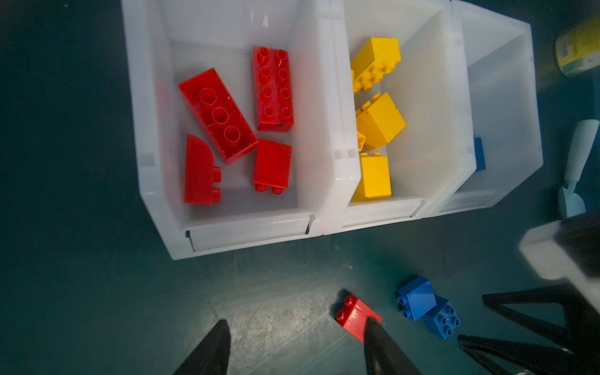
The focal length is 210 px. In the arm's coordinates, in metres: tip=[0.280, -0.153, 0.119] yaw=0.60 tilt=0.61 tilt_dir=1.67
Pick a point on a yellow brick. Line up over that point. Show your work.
Yellow brick: pixel (380, 121)
Where the gripper would land: (256, 266)
Error right in the image ≈ 0.116 m
Error up in the image ≈ 0.132 m
Image right, in the arm's axes = (cos(yaw), sin(yaw)) = (cos(0.60), sin(0.60)) = (0.825, 0.565)
Image up, in the arm's axes = (-sin(yaw), cos(yaw)) = (-0.565, 0.825)
Move = error right × image right + error up × image up = 0.116 × (0.825, 0.565) + 0.132 × (-0.565, 0.825) = (0.021, 0.174) m
Goal = tip + move = (0.280, -0.153) + (0.021, 0.174) = (0.301, 0.021) m
Length of the move = √(0.021² + 0.174²) = 0.175 m
Lined up already (within 0.02 m)? 0.175 ≥ 0.02, so no
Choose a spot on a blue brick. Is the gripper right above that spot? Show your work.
Blue brick: pixel (415, 294)
Where the gripper would land: (256, 266)
Error right in the image ≈ 0.180 m
Error up in the image ≈ -0.041 m
Image right, in the arm's axes = (cos(yaw), sin(yaw)) = (cos(0.60), sin(0.60)) = (0.825, 0.565)
Image up, in the arm's axes = (-sin(yaw), cos(yaw)) = (-0.565, 0.825)
Move = error right × image right + error up × image up = 0.180 × (0.825, 0.565) + (-0.041) × (-0.565, 0.825) = (0.172, 0.068) m
Goal = tip + move = (0.280, -0.153) + (0.172, 0.068) = (0.452, -0.085) m
Length of the move = √(0.172² + 0.068²) = 0.185 m
Lined up (within 0.02 m)? 0.185 ≥ 0.02, so no
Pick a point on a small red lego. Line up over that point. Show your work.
Small red lego: pixel (351, 317)
Where the gripper would land: (256, 266)
Error right in the image ≈ 0.094 m
Error up in the image ≈ -0.052 m
Image right, in the arm's axes = (cos(yaw), sin(yaw)) = (cos(0.60), sin(0.60)) = (0.825, 0.565)
Image up, in the arm's axes = (-sin(yaw), cos(yaw)) = (-0.565, 0.825)
Move = error right × image right + error up × image up = 0.094 × (0.825, 0.565) + (-0.052) × (-0.565, 0.825) = (0.107, 0.010) m
Goal = tip + move = (0.280, -0.153) + (0.107, 0.010) = (0.387, -0.143) m
Length of the move = √(0.107² + 0.010²) = 0.107 m
Lined up already (within 0.02 m)? 0.107 ≥ 0.02, so no
